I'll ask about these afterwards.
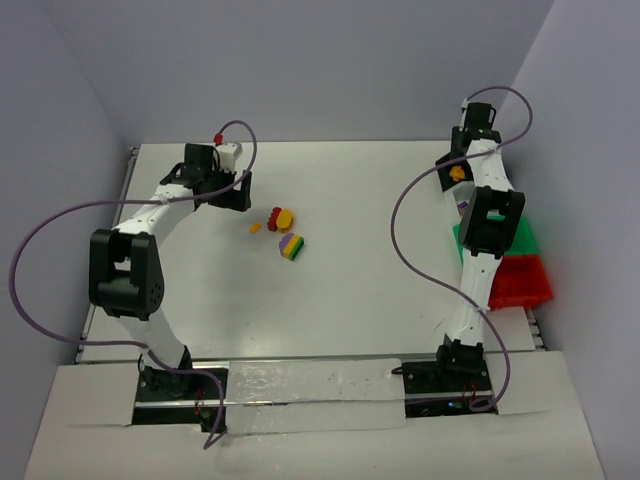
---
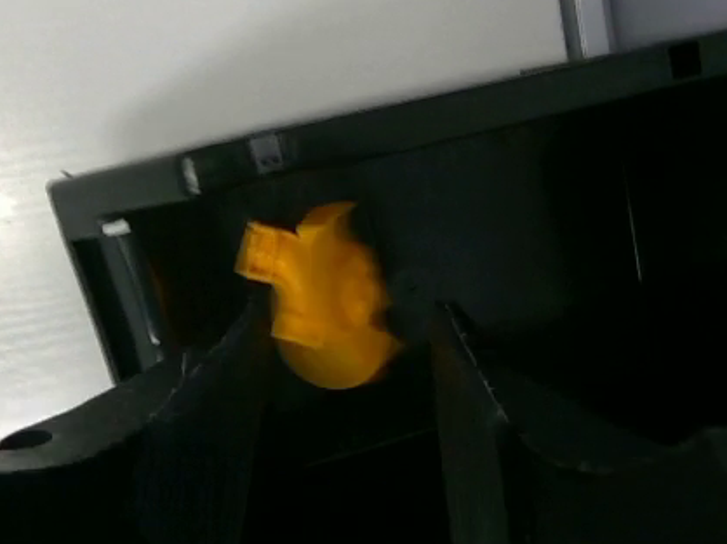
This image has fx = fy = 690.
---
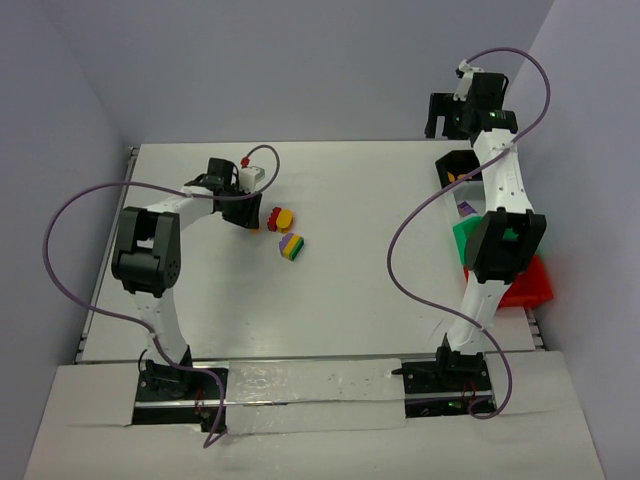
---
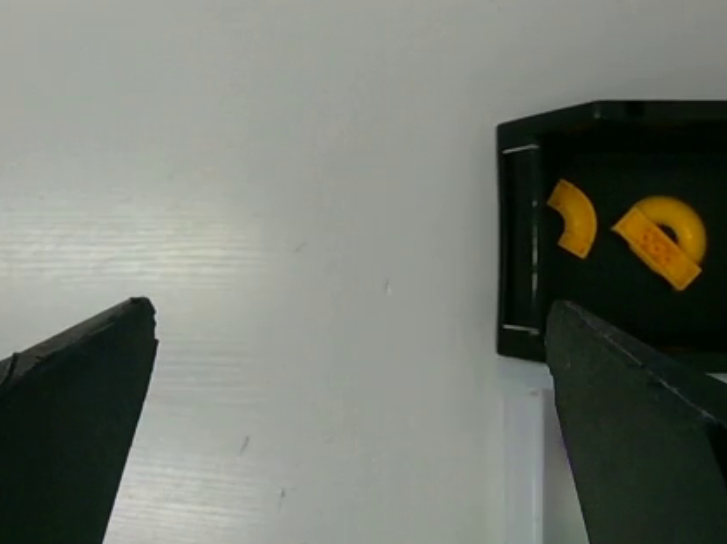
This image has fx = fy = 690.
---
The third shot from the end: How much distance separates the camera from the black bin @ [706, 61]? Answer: It's 14.0 centimeters away.
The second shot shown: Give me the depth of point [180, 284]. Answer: Its depth is about 18.4 centimeters.
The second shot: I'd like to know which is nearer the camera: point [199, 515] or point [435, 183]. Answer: Point [199, 515] is closest.
